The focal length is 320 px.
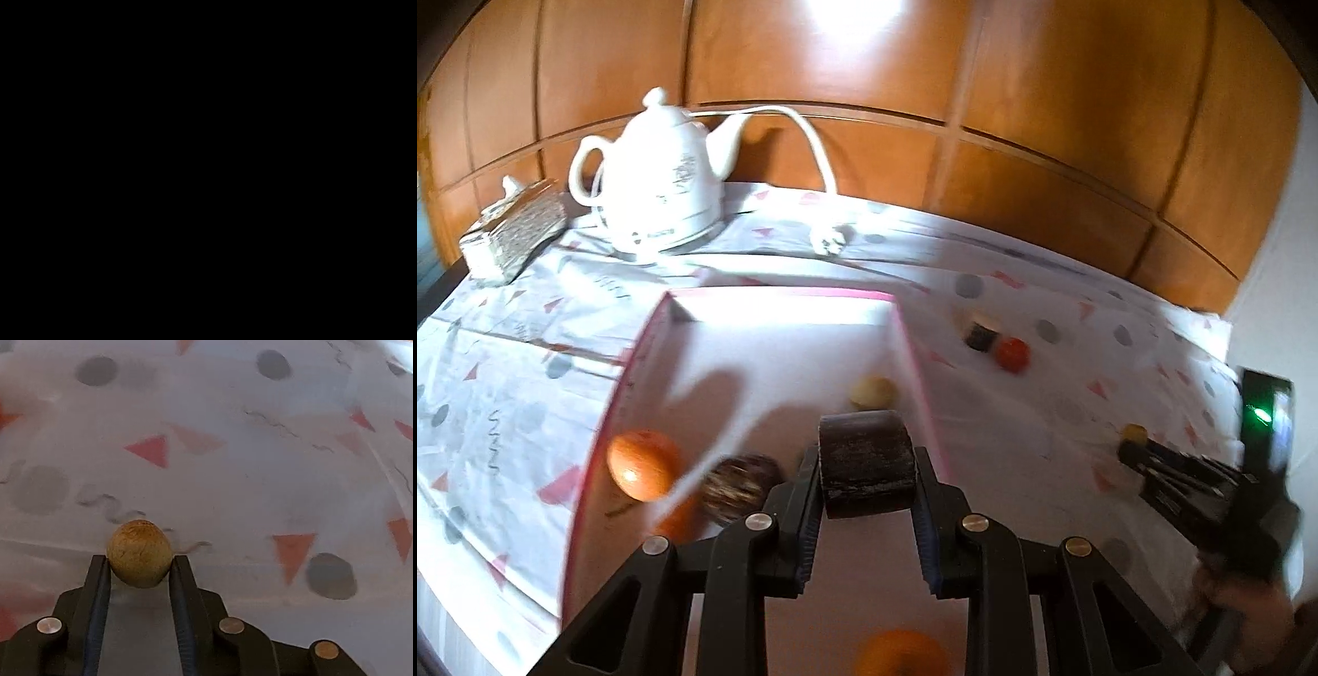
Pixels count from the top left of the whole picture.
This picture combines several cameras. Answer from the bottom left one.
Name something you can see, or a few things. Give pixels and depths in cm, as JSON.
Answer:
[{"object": "patterned tablecloth", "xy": [250, 407], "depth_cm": 21.5}, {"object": "tan round fruit", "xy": [139, 553], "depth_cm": 11.1}]

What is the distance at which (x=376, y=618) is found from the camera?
0.142m

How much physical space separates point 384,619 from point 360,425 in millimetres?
160

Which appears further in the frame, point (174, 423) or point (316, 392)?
point (316, 392)

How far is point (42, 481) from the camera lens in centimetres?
14.9

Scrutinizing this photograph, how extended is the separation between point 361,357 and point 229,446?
17.4 centimetres

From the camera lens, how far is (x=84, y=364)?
0.209m

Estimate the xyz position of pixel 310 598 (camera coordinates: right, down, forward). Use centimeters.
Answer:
(5.0, 4.3, 14.2)

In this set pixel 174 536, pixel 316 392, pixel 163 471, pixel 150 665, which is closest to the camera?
pixel 150 665

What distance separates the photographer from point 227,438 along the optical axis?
193 millimetres

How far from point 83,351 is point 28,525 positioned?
153 mm

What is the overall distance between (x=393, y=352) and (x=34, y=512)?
1.491 feet

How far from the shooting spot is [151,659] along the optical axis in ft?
0.371

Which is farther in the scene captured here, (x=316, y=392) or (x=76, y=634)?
(x=316, y=392)

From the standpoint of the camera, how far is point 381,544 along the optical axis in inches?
6.68

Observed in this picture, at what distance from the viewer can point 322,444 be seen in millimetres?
211

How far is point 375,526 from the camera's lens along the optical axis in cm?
17.7

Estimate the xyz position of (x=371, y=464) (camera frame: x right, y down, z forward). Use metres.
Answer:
(0.123, -0.028, 0.211)
